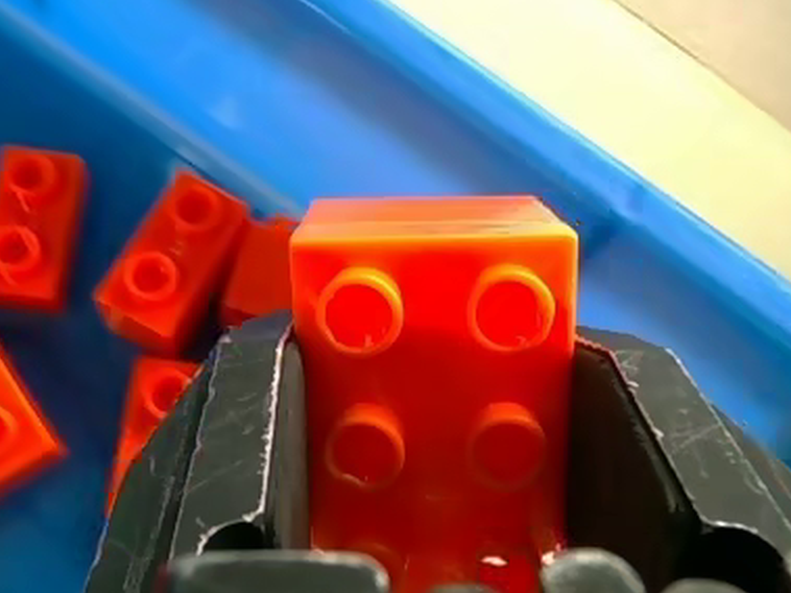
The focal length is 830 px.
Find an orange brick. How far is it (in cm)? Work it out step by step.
Location: (34, 209)
Edge pixels: (14, 306), (46, 150)
Size in the image = sqrt((46 - 14)**2 + (306 - 150)**2) = 159 px
True size ~ 3.2 cm
Depth = focal length * true size / size in the image = 830 * 3.2 / 159 = 16.7 cm
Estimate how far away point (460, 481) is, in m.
0.09
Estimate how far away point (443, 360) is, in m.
0.09
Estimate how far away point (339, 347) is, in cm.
9.0
